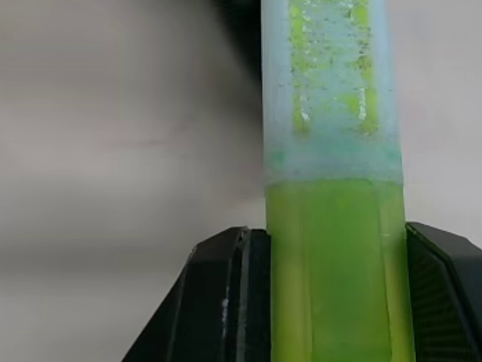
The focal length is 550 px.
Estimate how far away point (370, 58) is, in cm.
10.2
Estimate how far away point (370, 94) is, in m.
0.099
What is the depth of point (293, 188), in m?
0.094
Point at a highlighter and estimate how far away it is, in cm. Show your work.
Pixel: (325, 105)
Edges: (264, 122), (396, 117)
Size in the image = sqrt((396 - 264)^2 + (122 - 117)^2) = 132 px
Physical size: about 2.4 cm
Distance = focal length * physical size / size in the image = 550 * 2.4 / 132 = 10.0 cm
